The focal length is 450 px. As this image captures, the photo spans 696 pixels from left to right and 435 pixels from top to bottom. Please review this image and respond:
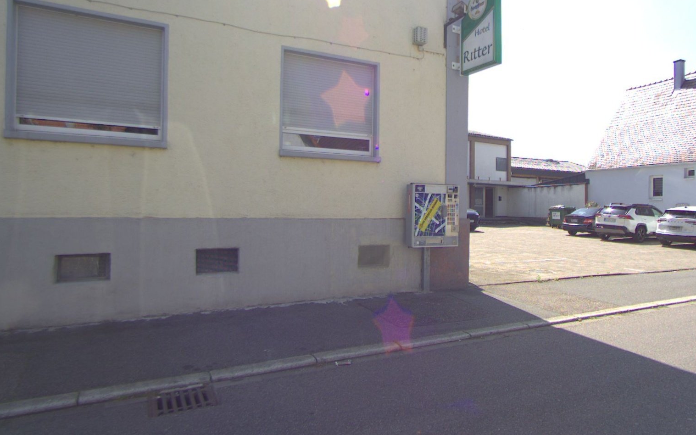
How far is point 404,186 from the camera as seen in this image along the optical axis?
7463 mm

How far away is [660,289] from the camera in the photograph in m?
8.10

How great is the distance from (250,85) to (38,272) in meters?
3.47

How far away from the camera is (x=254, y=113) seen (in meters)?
6.71

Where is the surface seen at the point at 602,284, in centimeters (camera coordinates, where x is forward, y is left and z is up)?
(838, -492, -125)

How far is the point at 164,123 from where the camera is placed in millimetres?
6241

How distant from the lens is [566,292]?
24.8 ft

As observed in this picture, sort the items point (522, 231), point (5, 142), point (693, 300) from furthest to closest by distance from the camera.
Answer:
point (522, 231) > point (693, 300) > point (5, 142)

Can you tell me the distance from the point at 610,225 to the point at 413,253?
603 inches

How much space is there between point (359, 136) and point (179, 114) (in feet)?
8.98

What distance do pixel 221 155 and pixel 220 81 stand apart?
1.00m

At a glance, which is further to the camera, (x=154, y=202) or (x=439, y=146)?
(x=439, y=146)

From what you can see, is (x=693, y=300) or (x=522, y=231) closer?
(x=693, y=300)

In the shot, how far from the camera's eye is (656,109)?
25086mm

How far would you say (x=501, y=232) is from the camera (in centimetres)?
2020

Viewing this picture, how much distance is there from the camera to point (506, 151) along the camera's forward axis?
3315 cm

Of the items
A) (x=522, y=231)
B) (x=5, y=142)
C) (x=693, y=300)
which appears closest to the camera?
(x=5, y=142)

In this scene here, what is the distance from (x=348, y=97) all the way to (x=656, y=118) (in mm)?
24987

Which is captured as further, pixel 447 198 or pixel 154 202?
pixel 447 198

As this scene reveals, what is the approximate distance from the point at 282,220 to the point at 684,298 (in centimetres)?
694

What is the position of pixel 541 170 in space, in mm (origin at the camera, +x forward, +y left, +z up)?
(38253, -17031, 3942)

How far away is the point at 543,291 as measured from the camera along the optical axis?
7.75m

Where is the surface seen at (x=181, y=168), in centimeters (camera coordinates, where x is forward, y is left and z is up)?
(635, 225, 64)
